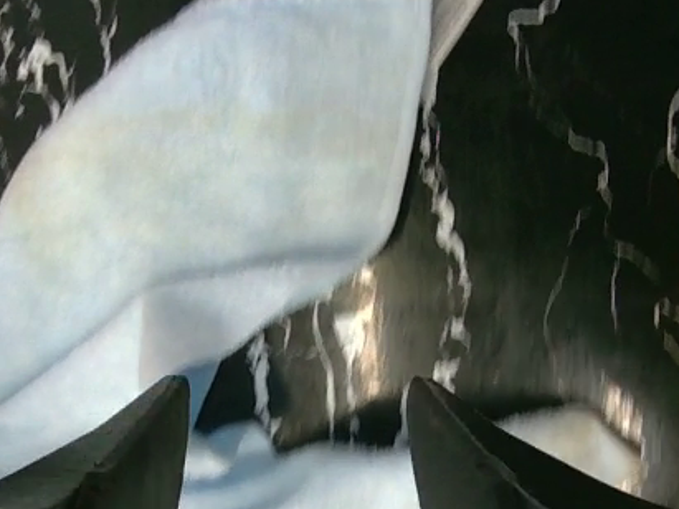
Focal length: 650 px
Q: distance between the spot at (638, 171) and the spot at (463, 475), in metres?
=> Approximately 0.157 m
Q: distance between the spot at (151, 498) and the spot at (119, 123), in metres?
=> Approximately 0.189 m
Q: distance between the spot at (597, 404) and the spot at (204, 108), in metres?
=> Approximately 0.185 m
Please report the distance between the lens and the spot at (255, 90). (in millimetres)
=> Approximately 246 mm
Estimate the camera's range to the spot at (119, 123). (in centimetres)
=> Approximately 26.2 cm
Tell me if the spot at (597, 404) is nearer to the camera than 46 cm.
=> Yes
